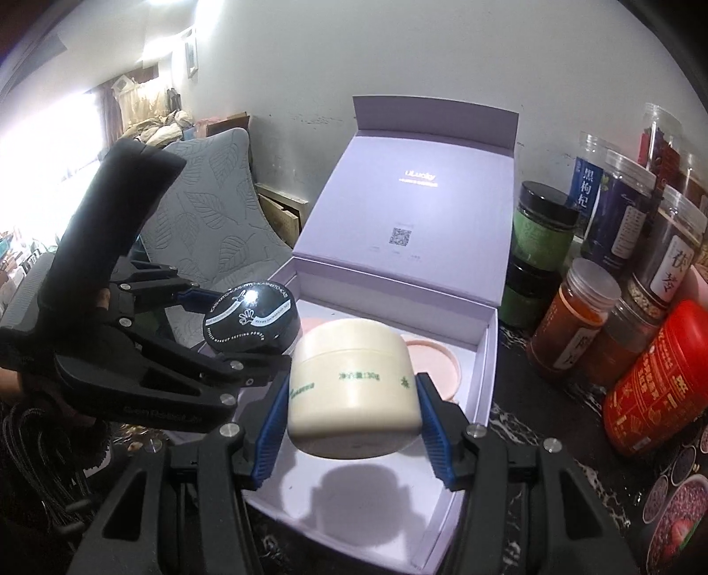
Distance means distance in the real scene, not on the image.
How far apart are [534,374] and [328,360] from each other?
0.26 m

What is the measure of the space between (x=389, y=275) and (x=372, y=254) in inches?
1.17

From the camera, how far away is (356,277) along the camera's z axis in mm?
280

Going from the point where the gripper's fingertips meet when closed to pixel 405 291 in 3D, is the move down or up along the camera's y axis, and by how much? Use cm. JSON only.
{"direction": "up", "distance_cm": 5.1}

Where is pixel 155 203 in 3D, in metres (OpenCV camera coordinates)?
(-0.066, -0.035, 0.070)

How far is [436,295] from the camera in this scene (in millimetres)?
250

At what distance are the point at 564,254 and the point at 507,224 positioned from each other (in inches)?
2.79

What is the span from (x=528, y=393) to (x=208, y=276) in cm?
81.4

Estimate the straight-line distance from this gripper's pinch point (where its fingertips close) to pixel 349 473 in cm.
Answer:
10.7

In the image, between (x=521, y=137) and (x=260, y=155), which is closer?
(x=521, y=137)

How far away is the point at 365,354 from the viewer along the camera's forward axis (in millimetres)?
93

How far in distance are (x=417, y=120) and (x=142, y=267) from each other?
359 mm

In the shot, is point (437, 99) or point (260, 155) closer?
point (437, 99)

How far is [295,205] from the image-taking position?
849 millimetres

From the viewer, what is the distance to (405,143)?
312 mm

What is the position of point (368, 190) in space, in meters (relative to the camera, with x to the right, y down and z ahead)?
(0.020, -0.136, 0.299)

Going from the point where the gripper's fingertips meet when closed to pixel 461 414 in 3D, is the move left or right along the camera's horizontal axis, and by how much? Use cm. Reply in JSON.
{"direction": "right", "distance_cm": 3.7}

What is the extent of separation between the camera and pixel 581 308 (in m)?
0.17

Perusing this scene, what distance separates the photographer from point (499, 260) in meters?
0.24

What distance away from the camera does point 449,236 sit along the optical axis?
257mm

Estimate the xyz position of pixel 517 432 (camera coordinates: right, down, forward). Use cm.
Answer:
(15.1, 11.6, 19.6)

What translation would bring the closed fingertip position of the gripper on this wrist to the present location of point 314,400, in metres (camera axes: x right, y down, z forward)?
(-0.013, -0.005, -0.043)

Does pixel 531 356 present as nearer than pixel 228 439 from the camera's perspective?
No

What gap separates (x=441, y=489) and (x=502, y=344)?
0.18 metres

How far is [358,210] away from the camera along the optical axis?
0.29 metres

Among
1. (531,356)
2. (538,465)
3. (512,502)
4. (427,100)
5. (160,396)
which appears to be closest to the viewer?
(538,465)

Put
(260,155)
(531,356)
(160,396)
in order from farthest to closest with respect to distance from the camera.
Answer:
(260,155)
(531,356)
(160,396)
